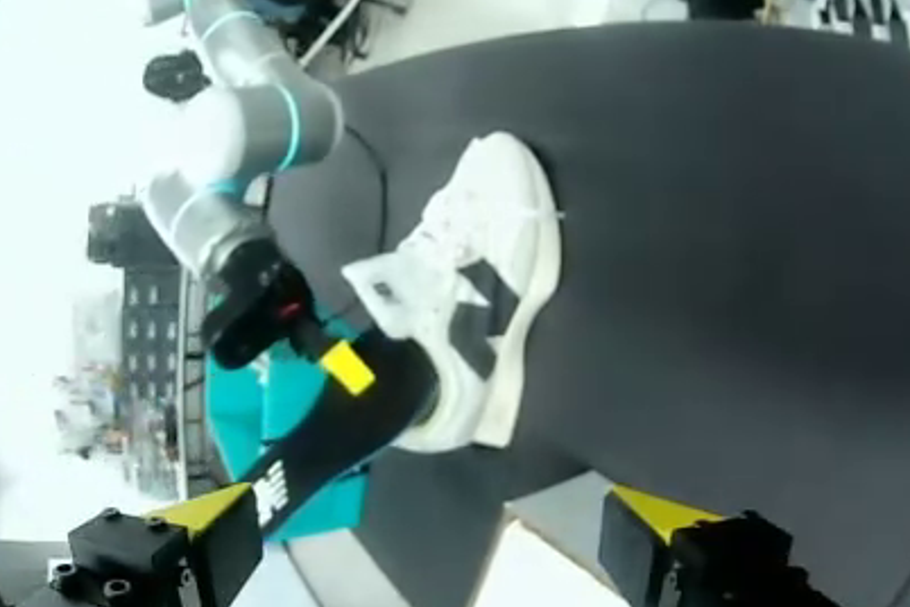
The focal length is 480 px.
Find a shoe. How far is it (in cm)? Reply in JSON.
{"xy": [465, 288], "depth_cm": 37.9}
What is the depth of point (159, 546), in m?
0.06
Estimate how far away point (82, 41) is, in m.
2.09
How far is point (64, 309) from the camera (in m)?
2.55
